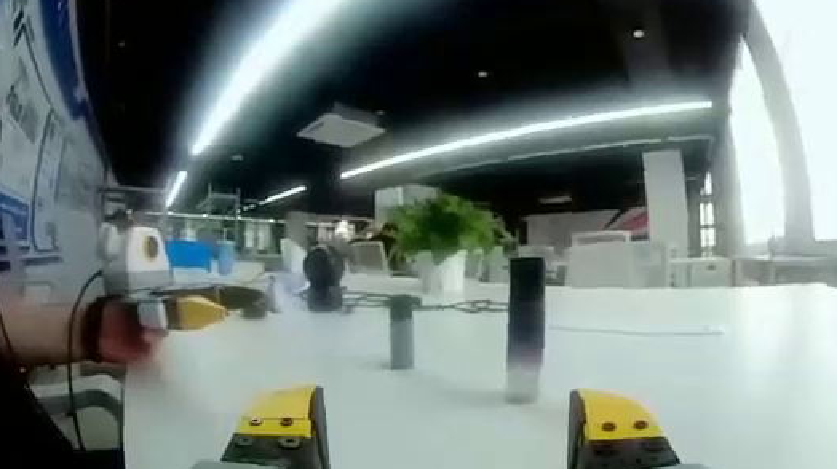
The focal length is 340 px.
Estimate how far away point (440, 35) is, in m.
2.452
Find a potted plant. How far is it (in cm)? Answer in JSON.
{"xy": [438, 228], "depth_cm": 96.6}
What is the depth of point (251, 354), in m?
0.339
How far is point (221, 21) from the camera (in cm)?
177.1
